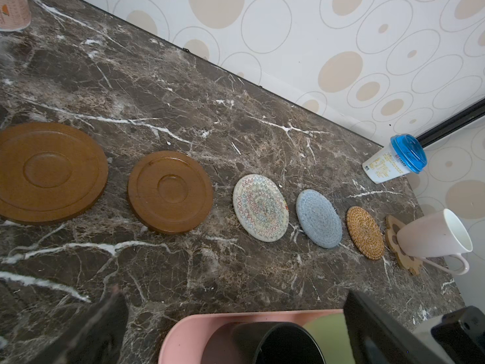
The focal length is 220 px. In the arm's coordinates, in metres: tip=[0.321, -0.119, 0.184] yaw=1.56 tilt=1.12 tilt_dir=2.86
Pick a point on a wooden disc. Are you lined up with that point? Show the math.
Wooden disc: pixel (39, 172)
Spot straight below the gripper: (152, 323)
Offset right in the image ≈ -0.138 m
Offset up in the image ≈ 0.121 m
Image right, in the arm's axes = (cos(yaw), sin(yaw)) = (cos(1.56), sin(1.56)) = (0.011, 1.000)
Image up, in the arm's axes = (-sin(yaw), cos(yaw)) = (-1.000, 0.011)
Move = offset right × image right + offset up × image up = -0.138 × (0.011, 1.000) + 0.121 × (-1.000, 0.011) = (-0.123, -0.137) m
New position = tip + move = (0.321, -0.119) + (-0.123, -0.137) = (0.198, -0.256) m
Length of the move = √((-0.123)² + (-0.137)²) = 0.184 m
Lined up (within 0.02 m)? 0.184 ≥ 0.02, so no
